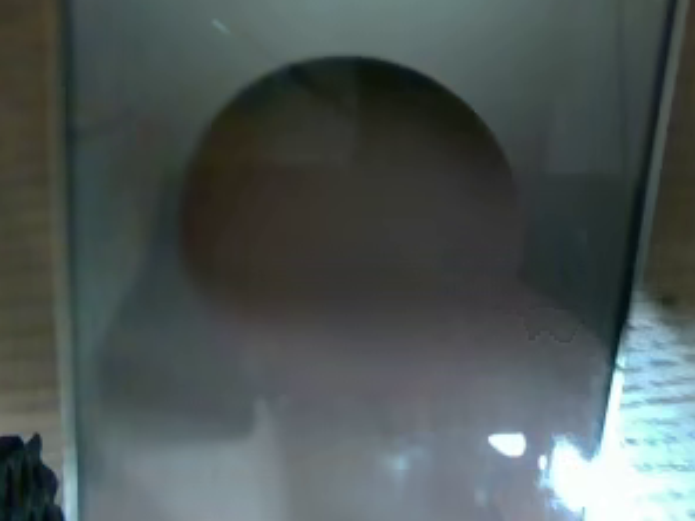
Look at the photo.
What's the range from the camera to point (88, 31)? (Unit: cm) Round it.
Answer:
Close to 10 centimetres.
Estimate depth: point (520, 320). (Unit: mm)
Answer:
It's about 110 millimetres away.
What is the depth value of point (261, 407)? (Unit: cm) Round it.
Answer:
It's roughly 12 centimetres from the lens.
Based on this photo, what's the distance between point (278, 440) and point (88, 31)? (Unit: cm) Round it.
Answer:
About 6 centimetres apart.
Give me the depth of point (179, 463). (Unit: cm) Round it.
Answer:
Estimated at 12 centimetres.
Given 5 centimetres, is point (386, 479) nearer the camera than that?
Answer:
no
